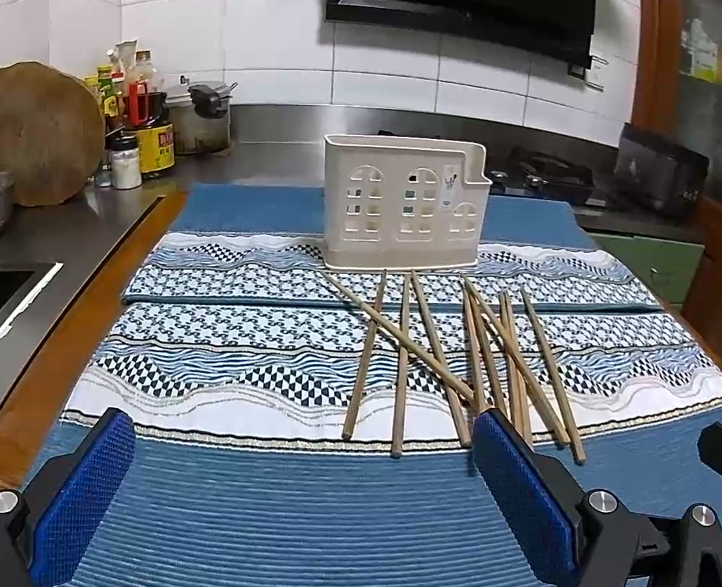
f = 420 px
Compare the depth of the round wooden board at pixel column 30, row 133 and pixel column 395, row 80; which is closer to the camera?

The round wooden board at pixel column 30, row 133.

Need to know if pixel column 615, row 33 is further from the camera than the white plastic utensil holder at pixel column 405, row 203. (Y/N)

Y.

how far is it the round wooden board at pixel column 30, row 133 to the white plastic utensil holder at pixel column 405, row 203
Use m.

About 0.712 m.

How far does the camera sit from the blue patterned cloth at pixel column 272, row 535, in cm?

About 20.8 cm.

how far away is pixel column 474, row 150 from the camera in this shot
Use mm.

About 492 mm.

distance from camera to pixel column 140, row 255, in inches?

About 19.0 in.

